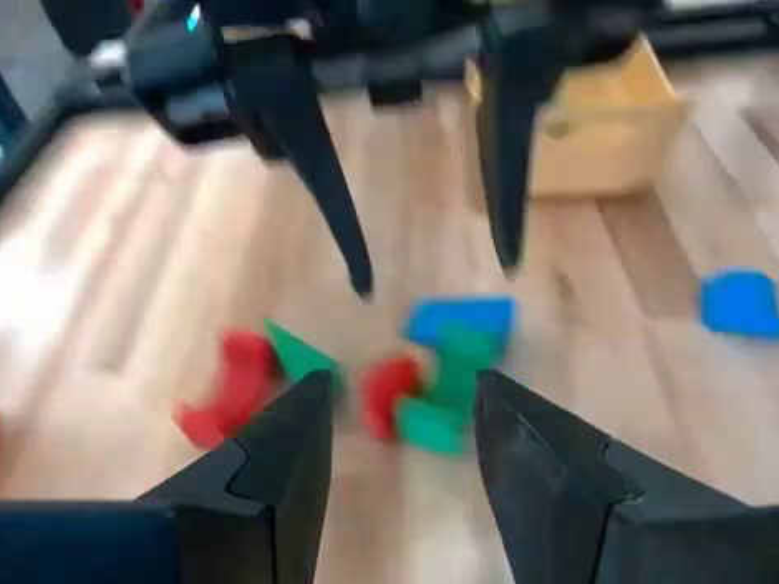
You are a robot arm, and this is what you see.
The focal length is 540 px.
Which side of the gripper, left or right, faces away from the blue block near x=738, y=301 in the camera image? -> left
A person stands opposite the camera, facing it. Is 'reach right from the green block near x=431, y=425' the right advice for getting the blue block near x=738, y=301? -> no
